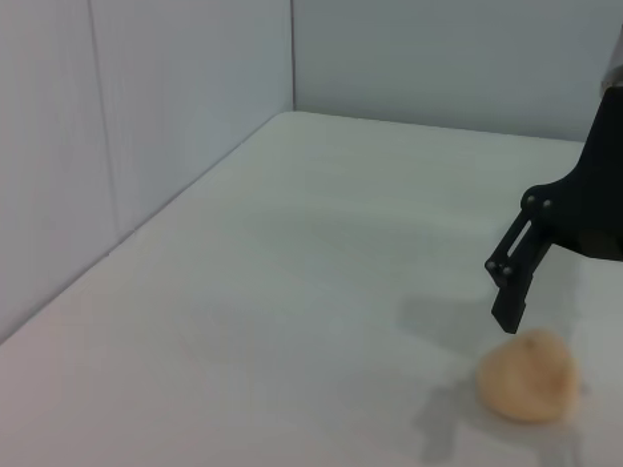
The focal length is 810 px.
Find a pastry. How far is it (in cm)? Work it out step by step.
Location: (529, 378)
Endpoints: (475, 376), (579, 376)
Apparent size = 579 - 475 = 104 px
Real size ~ 6.4 cm
Distance from the camera = focal length * real size / apparent size = 810 * 6.4 / 104 = 49.8 cm
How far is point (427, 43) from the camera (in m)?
0.923
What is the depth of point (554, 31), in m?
0.886
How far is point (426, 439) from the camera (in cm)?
47.6
